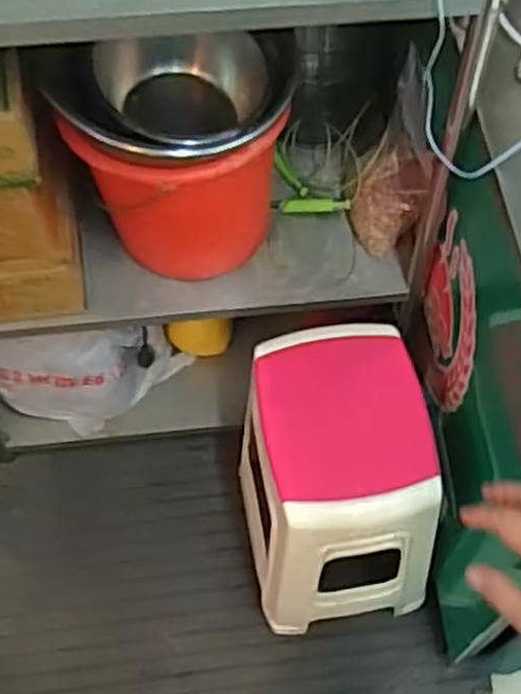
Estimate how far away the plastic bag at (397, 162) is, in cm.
123.4
